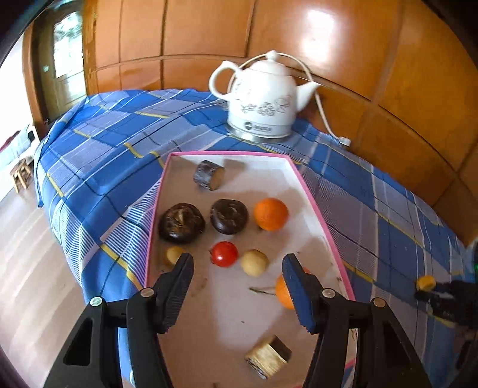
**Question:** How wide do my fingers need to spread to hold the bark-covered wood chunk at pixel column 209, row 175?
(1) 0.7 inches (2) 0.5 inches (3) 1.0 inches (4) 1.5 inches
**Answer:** 4

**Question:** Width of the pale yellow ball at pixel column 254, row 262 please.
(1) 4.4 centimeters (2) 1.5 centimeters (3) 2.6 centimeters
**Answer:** 3

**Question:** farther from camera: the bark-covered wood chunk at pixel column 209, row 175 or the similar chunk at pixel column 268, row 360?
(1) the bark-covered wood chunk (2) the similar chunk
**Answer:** 1

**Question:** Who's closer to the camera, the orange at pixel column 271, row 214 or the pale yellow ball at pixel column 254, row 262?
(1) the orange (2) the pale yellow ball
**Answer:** 2

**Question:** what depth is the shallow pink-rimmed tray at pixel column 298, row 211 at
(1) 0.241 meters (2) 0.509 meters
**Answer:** 1

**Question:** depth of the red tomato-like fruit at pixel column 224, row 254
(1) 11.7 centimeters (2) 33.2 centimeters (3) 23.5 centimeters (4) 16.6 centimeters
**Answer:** 4

